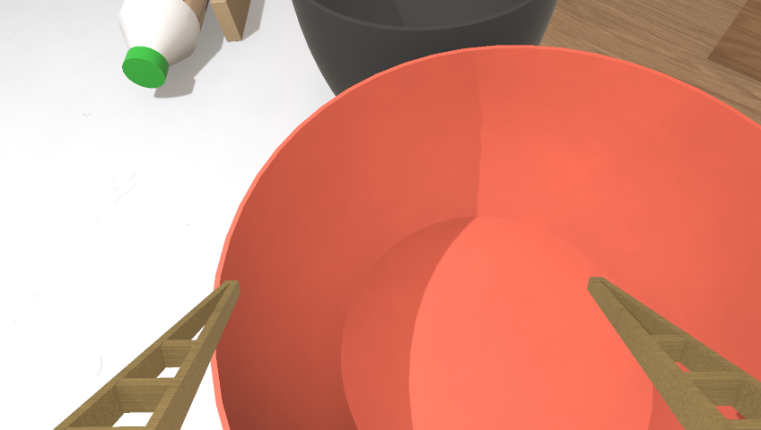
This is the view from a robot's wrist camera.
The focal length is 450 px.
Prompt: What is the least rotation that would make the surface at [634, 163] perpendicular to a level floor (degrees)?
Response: 12 degrees.

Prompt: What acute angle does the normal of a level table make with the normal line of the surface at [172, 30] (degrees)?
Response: 66 degrees.

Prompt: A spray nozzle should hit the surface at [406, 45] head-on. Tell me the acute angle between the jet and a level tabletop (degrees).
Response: 1 degree.

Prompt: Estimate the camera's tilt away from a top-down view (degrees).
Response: 30 degrees.

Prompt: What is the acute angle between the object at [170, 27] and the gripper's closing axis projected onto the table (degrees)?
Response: 90 degrees.

